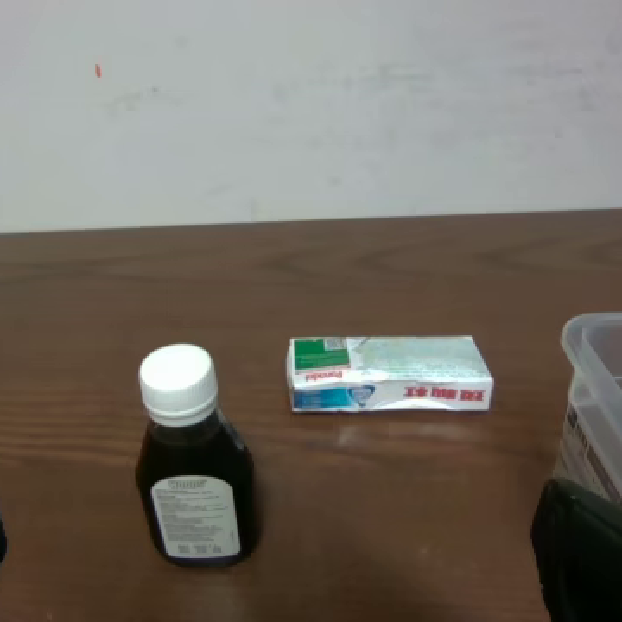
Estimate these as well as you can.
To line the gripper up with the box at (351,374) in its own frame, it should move 5.8 cm to the right and 10.9 cm down.
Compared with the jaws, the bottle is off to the left.
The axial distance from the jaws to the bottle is 10.9 cm.
